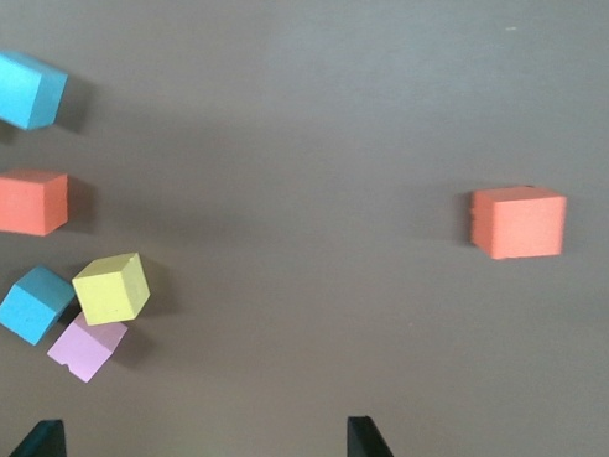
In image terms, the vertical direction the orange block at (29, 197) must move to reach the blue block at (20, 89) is up.
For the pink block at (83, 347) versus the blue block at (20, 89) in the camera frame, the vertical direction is down.
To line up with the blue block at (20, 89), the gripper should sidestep left.
